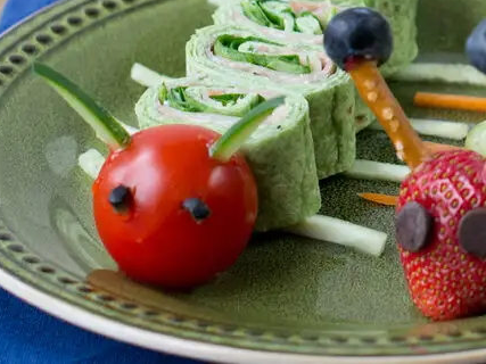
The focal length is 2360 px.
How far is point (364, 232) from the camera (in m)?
0.468
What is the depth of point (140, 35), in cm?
52.9
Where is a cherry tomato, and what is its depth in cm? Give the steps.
Pixel: (174, 207)
Opposite edges: (104, 163), (243, 249)
Size in the image = √((243 − 104)² + (249 − 163)²) = 163 px
True size ≈ 3.0 cm
Depth = focal length × true size / size in the image = 2360 × 3.0 / 163 = 43.4 cm
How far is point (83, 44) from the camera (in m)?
0.520
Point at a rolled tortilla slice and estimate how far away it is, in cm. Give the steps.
Pixel: (262, 151)
Opposite edges: (164, 83), (320, 196)
Size in the image = √((320 − 164)² + (196 − 83)²) = 193 px
True size ≈ 3.8 cm
Depth = focal length × true size / size in the image = 2360 × 3.8 / 193 = 46.5 cm
